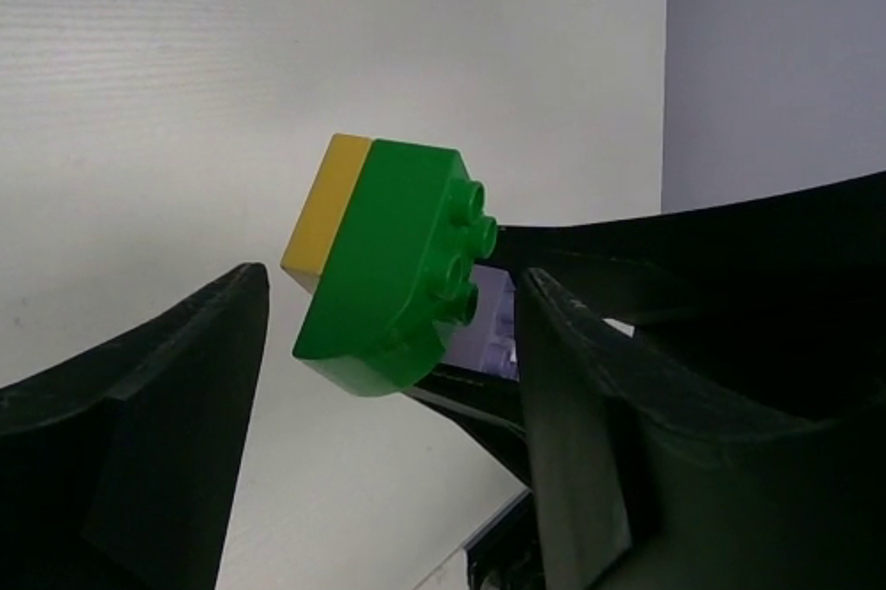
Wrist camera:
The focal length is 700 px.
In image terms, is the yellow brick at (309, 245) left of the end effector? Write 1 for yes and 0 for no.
1
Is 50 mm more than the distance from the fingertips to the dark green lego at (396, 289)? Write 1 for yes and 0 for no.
1
